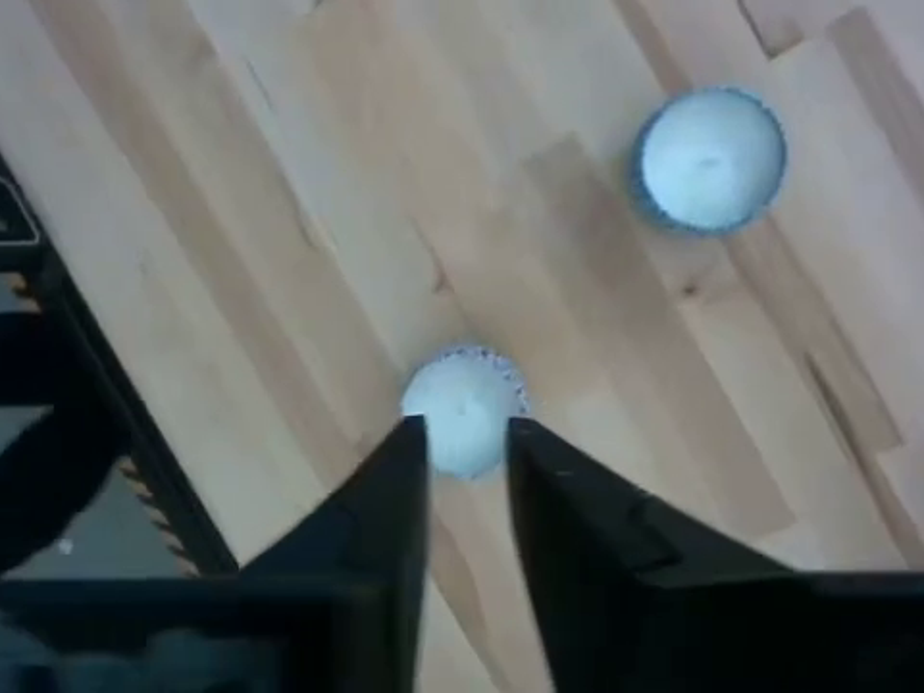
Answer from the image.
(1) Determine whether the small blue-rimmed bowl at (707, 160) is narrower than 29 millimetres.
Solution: No
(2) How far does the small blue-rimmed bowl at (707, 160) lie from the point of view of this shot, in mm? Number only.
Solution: 263
